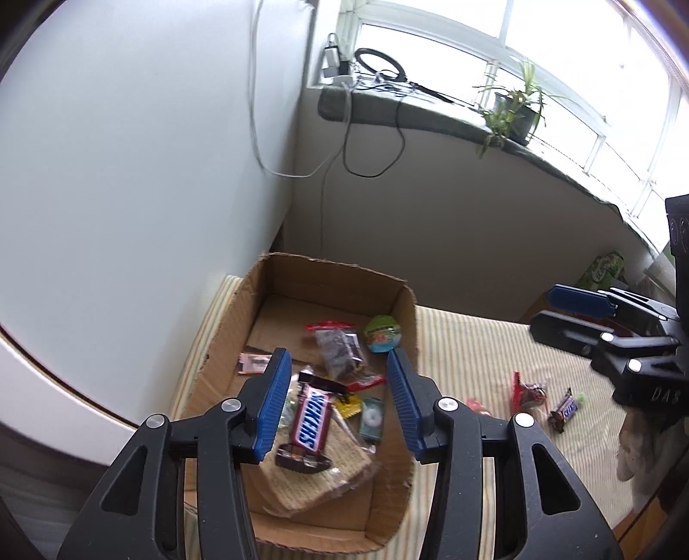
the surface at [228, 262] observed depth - 340 millimetres
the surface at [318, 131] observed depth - 523 millimetres
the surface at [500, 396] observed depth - 263 millimetres
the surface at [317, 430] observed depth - 170 millimetres
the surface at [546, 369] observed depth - 293 millimetres
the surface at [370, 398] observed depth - 242 millimetres
